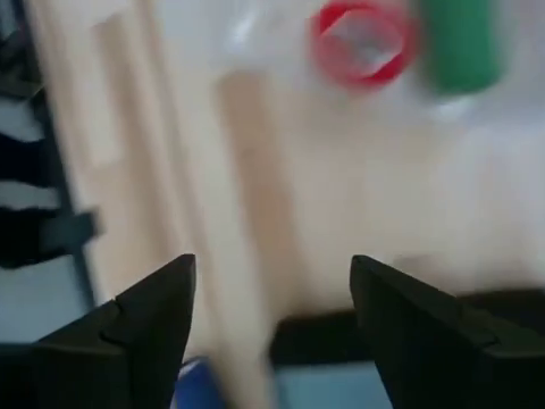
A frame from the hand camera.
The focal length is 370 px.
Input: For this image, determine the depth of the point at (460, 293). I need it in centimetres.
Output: 24.9 centimetres
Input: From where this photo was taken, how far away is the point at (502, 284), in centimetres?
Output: 24.4 centimetres
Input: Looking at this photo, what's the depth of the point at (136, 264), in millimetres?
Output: 293 millimetres
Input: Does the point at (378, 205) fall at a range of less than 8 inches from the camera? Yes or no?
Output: No
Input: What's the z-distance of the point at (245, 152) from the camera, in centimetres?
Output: 26.8 centimetres
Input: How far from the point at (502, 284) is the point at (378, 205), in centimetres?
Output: 9.0 centimetres
